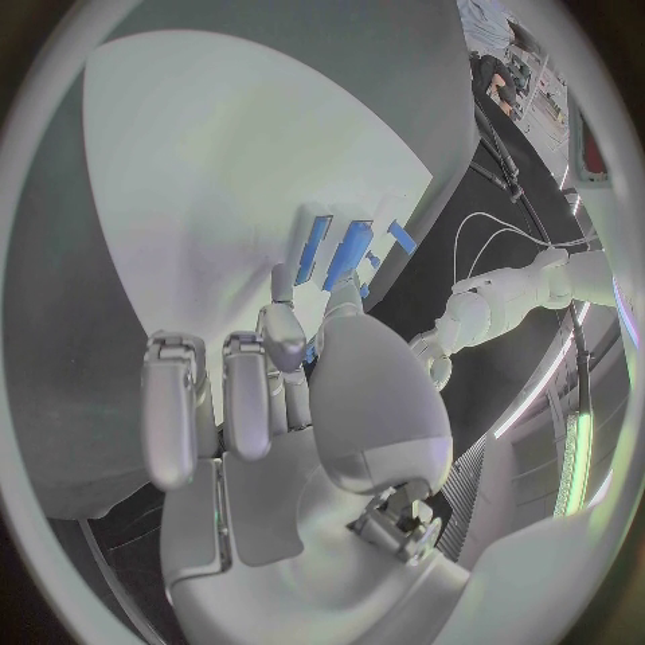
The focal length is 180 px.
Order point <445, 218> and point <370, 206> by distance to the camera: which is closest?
point <370, 206>
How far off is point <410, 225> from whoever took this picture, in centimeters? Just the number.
32.7
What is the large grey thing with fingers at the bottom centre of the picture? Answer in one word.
Hand
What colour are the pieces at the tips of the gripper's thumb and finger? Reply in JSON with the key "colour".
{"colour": "blue"}
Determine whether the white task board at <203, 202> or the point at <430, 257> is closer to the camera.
white task board
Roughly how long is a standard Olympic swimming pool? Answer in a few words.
About 50 metres
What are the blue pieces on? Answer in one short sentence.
Some of the blue pieces are on the large white panel.
